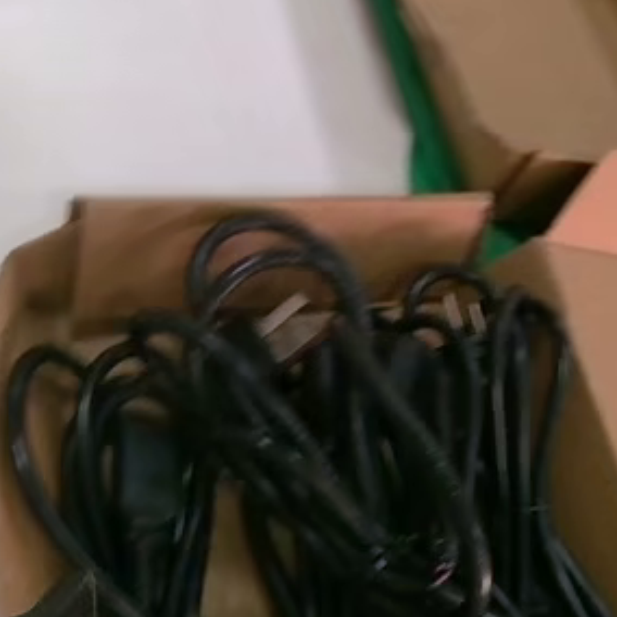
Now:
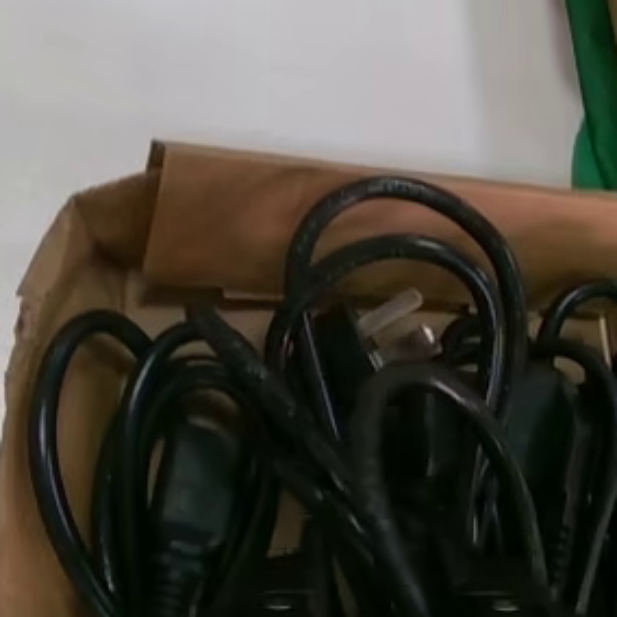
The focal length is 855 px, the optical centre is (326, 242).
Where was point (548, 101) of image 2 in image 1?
[381, 130]
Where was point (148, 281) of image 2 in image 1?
[77, 316]
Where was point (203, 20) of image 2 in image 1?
[82, 95]
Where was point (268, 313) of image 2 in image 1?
[179, 331]
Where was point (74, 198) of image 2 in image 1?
[12, 254]
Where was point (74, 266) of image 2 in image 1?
[18, 309]
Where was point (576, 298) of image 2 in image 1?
[427, 282]
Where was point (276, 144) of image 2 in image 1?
[162, 192]
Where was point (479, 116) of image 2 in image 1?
[326, 149]
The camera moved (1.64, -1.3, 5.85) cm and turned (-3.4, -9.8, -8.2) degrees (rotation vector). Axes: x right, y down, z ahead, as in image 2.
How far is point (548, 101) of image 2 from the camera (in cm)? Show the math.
In image 1: (381, 130)
Lens distortion: small
Corrected for the turn = (381, 130) rotated by (3.4, 9.8, 8.2) degrees = (552, 94)
Shift in y = 94 - 101 = -7 px, too small to triangulate
Depth: about 36.2 cm
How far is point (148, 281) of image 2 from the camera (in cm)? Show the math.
In image 1: (77, 316)
Lens distortion: small
Corrected for the turn = (77, 316) rotated by (3.4, 9.8, 8.2) degrees = (225, 239)
Shift in x = 225 - 148 = 77 px
Pixels from centre = 225 - 326 = -101 px
Depth = (focal length * move right - pixels from centre * move ahead) / shift = (855 * 1.64 - (-101) * 5.85) / 77 = (1402.2 - (-590.85)) / 77 = 1993.05 / 77 = 25.9 cm
